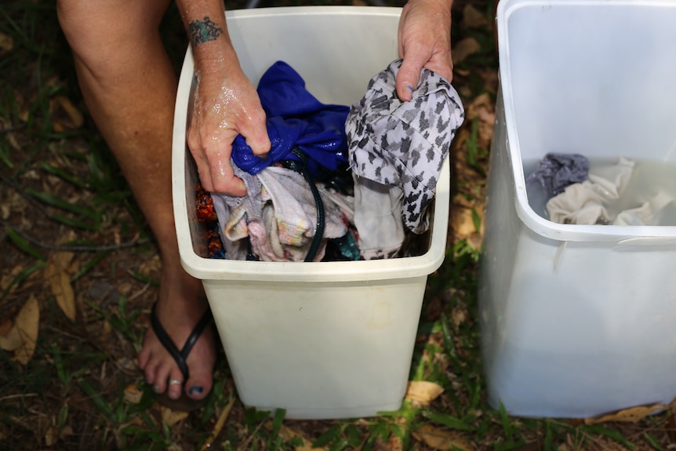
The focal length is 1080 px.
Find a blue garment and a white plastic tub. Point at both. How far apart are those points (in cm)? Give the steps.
Blue garment: pixel (295, 125), depth ≈ 116.3 cm
White plastic tub: pixel (310, 301), depth ≈ 109.4 cm
Gap in the image plane ≈ 18.6 cm
Depth gap = 116.3 − 109.4 = 6.9 cm
Distance = √(gap in the image plane² + depth gap²) = √(18.6² + 6.9²) = 19.8 cm
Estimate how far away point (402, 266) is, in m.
1.041
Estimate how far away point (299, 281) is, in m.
1.052
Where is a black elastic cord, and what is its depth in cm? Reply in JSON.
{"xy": [317, 203], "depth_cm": 112.9}
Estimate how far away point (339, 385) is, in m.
1.238
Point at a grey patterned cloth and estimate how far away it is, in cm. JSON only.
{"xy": [405, 138], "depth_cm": 108.1}
